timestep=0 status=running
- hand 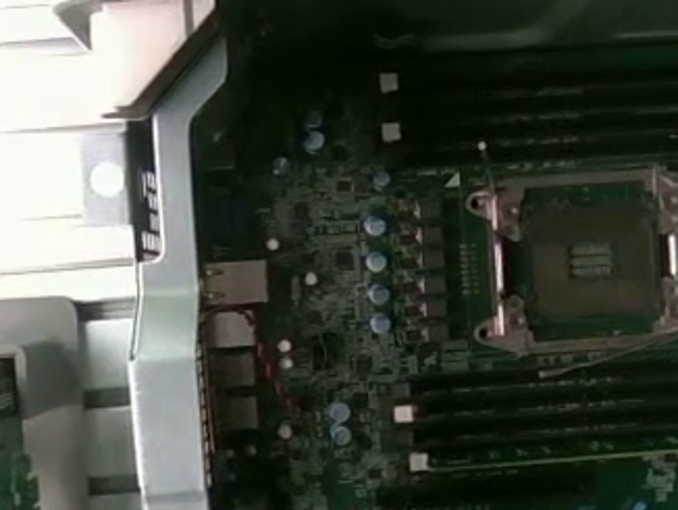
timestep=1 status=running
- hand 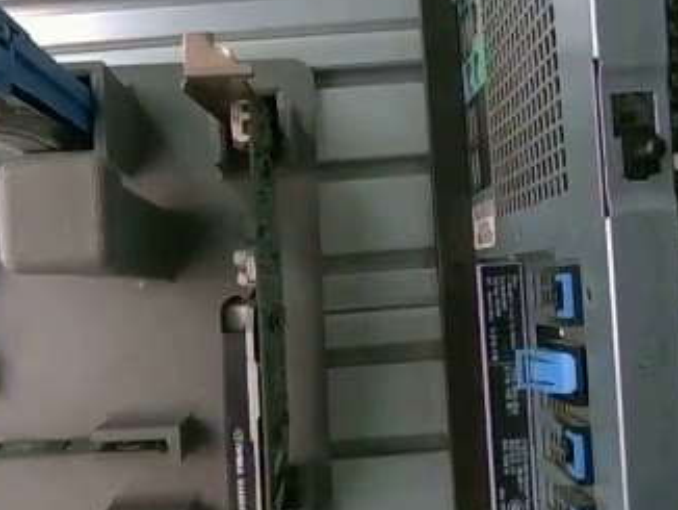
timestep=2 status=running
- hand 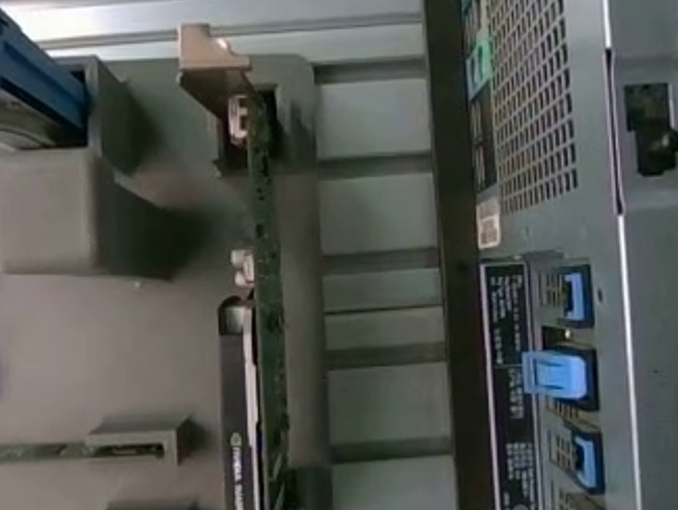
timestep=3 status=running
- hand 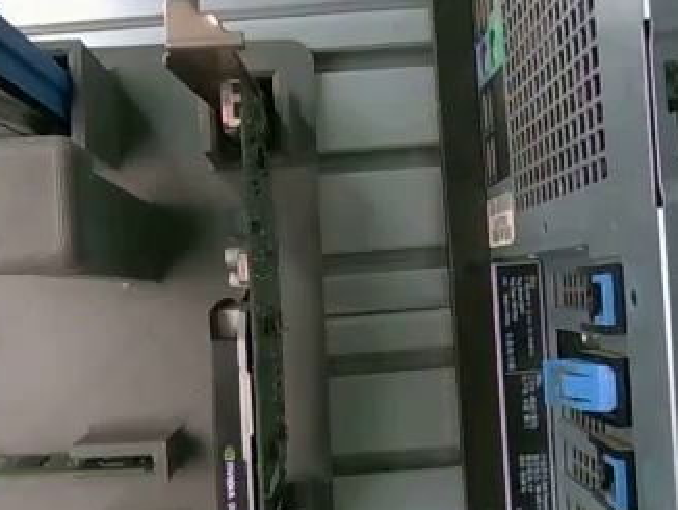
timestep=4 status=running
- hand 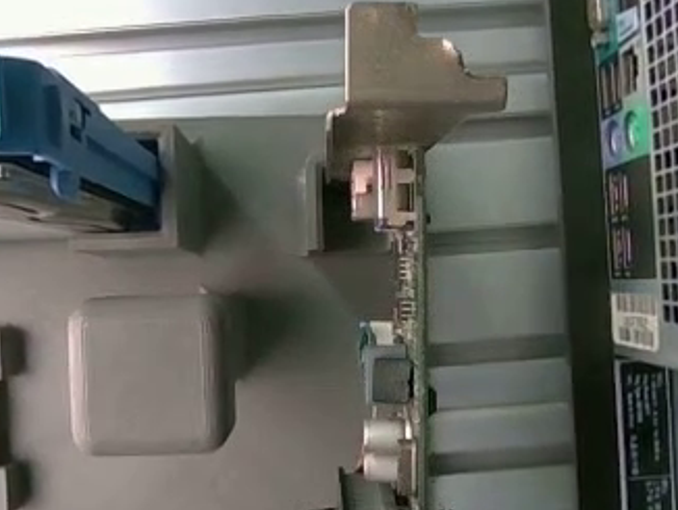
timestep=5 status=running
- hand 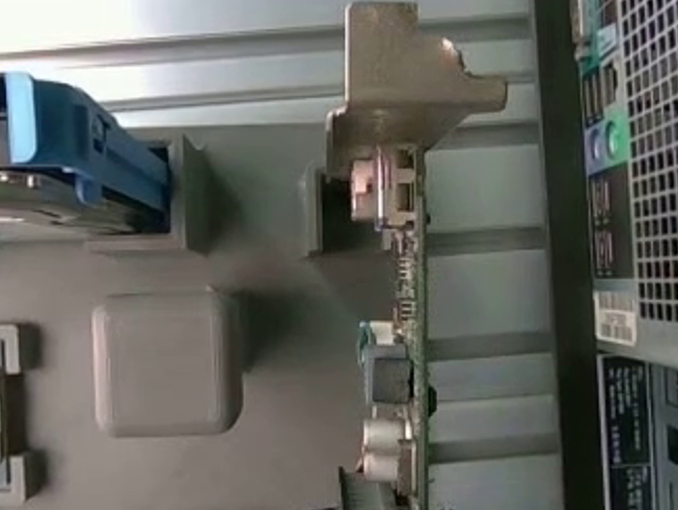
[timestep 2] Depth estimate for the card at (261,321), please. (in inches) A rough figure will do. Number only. 10
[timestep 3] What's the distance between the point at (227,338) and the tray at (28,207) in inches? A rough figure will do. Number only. 3
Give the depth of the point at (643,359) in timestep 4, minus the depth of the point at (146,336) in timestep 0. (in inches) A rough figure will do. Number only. 2
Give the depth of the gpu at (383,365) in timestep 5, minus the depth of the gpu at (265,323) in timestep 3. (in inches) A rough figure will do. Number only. -4
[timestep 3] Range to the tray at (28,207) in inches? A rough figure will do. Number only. 7
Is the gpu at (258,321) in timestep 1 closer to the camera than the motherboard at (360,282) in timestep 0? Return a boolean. true
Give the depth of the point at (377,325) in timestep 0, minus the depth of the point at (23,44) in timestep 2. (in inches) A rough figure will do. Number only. 4
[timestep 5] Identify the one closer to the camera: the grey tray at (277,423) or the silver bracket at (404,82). silver bracket
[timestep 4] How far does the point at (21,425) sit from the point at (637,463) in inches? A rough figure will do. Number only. 8
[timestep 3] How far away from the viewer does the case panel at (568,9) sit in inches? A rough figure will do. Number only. 8
